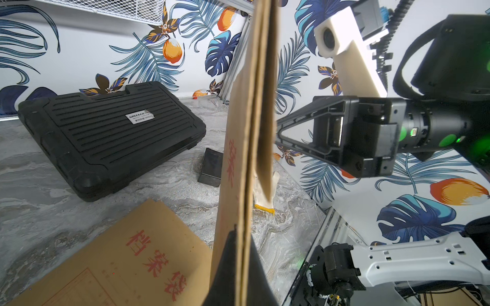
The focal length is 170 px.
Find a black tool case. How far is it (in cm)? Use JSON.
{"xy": [101, 150], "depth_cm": 38.0}
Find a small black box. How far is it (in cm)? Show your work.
Position in the image: (210, 176)
Opposite edges: (208, 184), (216, 151)
Span in the image = sqrt((216 - 208)**2 + (184 - 151)**2) = 34 px
Physical span ~ 10.5 cm
Distance from the camera = focal length * physical span / span in the image = 170 * 10.5 / 34 = 52.5 cm
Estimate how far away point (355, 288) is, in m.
0.377
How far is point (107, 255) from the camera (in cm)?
33.1
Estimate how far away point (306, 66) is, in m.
0.644
